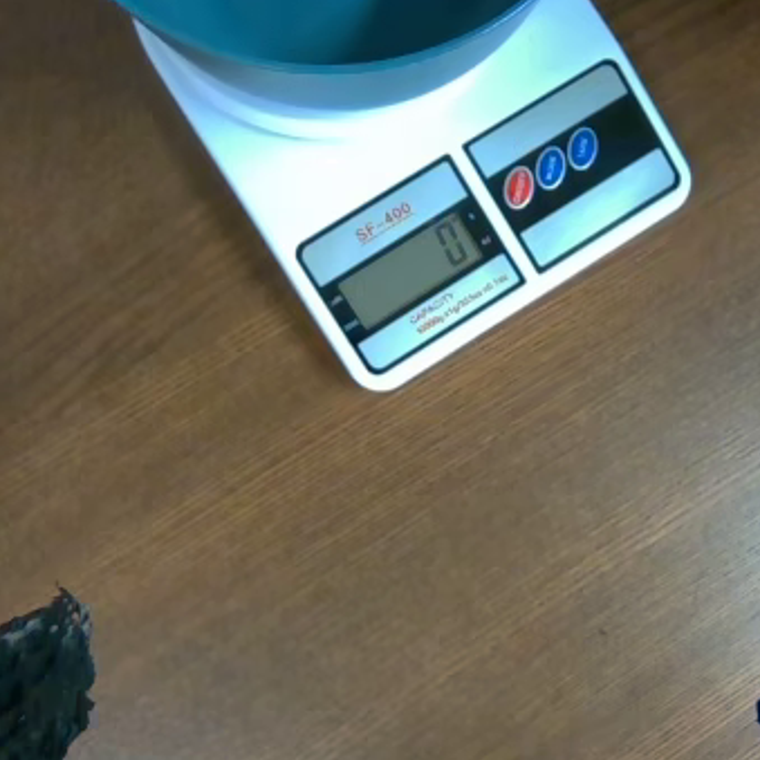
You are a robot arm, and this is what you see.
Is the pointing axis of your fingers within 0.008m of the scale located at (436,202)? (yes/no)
no
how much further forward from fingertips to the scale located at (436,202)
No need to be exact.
0.20m
